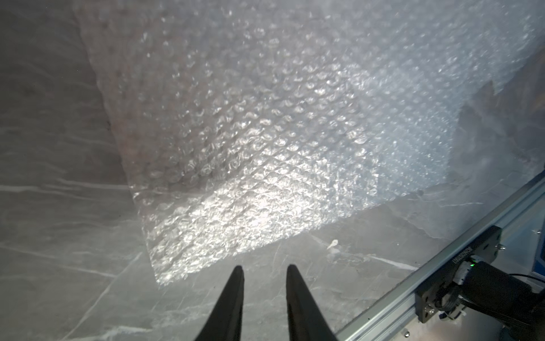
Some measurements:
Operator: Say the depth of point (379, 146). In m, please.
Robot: I'd estimate 0.182 m.
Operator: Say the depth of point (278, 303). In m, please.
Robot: 0.183 m from the camera.
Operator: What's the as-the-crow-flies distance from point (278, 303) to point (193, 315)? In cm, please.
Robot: Roughly 7.7 cm.
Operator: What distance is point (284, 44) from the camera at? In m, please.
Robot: The camera is 0.128 m from point (284, 44).
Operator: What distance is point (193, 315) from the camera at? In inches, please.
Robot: Depth: 6.0 in.
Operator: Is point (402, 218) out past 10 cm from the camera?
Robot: Yes
